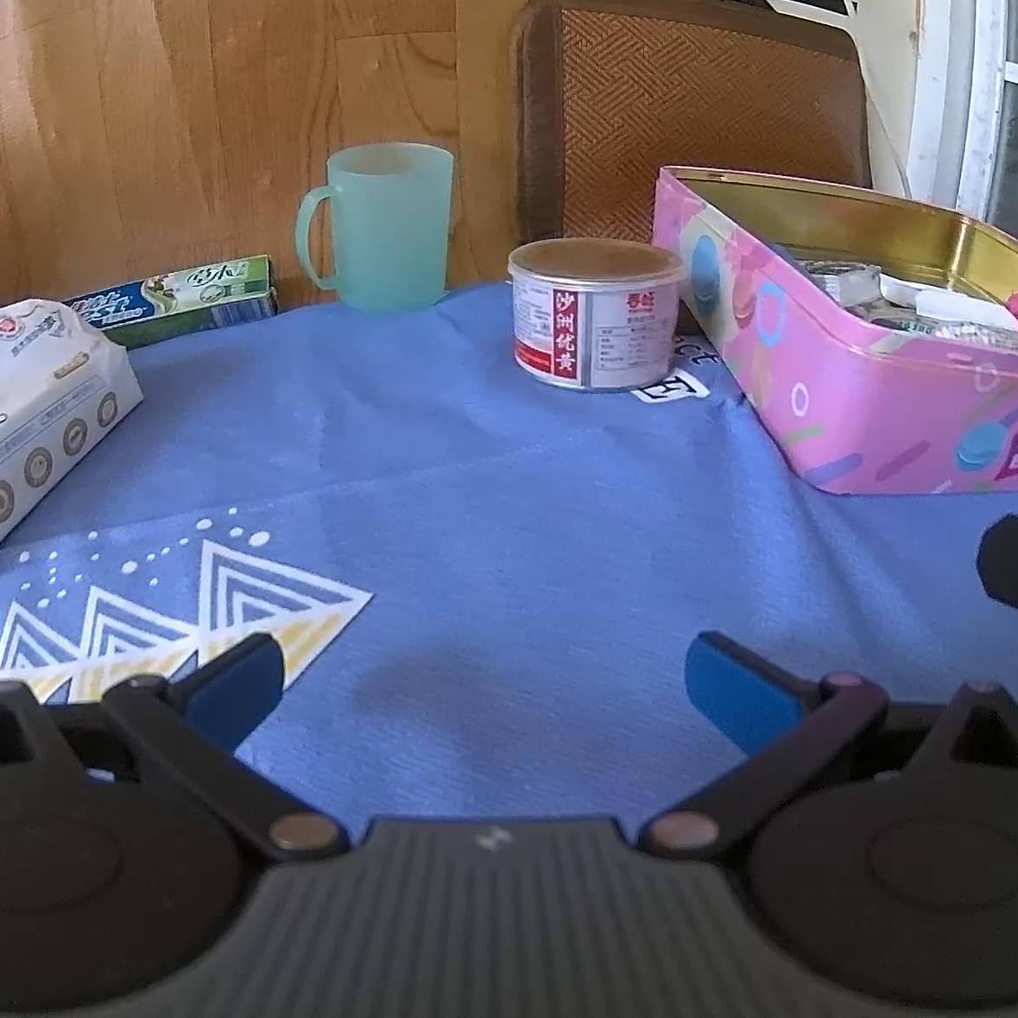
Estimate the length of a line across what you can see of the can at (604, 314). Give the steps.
Actual span ≈ 7.9 cm
Edge pixels: (512, 314), (677, 314)
Span in the image = 677 - 512 = 165 px
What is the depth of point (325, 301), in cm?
44.5
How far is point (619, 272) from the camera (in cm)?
28.0
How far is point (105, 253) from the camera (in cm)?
41.3
